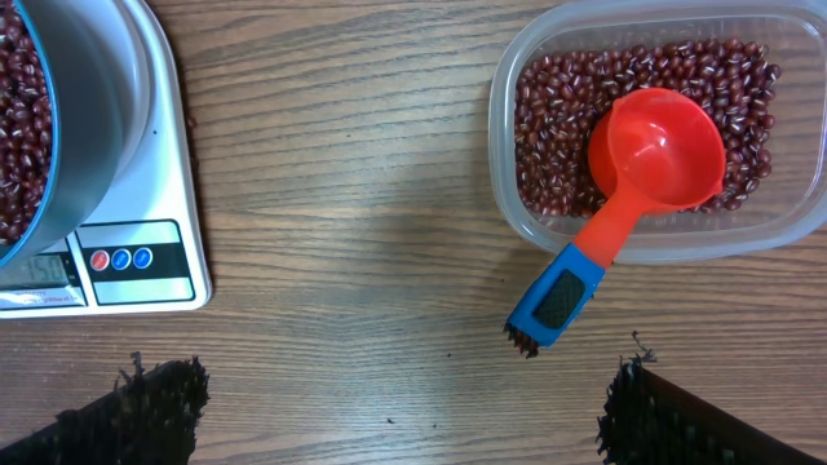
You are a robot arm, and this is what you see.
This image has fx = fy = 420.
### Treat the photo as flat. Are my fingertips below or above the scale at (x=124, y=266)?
below

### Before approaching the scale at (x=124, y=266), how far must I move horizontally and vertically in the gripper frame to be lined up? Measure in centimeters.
18 cm left / 6 cm down

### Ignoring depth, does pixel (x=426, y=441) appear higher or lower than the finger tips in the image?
lower

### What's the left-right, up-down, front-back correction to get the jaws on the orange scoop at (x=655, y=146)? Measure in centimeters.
13 cm right / 2 cm up / 15 cm forward

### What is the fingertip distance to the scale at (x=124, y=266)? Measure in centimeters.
roughly 25 cm

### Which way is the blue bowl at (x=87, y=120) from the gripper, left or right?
left

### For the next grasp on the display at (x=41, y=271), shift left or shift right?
left

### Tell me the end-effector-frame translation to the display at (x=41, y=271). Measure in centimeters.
24 cm left / 6 cm down / 16 cm forward

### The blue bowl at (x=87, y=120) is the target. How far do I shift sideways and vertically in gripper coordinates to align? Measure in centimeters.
14 cm left / 4 cm up

